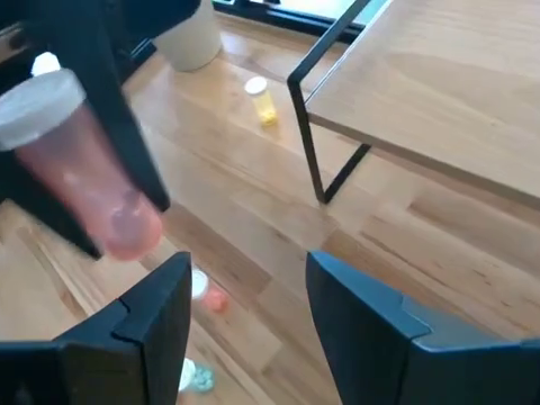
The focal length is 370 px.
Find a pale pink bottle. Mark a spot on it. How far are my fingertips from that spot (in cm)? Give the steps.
Where the fingertips would meet: at (255, 265), depth ≈ 10.9 cm
Pale pink bottle: at (38, 123), depth ≈ 10.2 cm
Ahead = object depth - fingertip depth = 10.2 - 10.9 = -0.7 cm
Right of the fingertips ≈ -6.2 cm
Down from the fingertips ≈ -4.1 cm
Distance = √(ahead² + right² + down²) = √((-0.7)² + (-6.2)² + (-4.1)²) = 7.5 cm
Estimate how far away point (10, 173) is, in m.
0.114
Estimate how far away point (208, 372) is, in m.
0.350
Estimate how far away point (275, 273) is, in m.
0.380
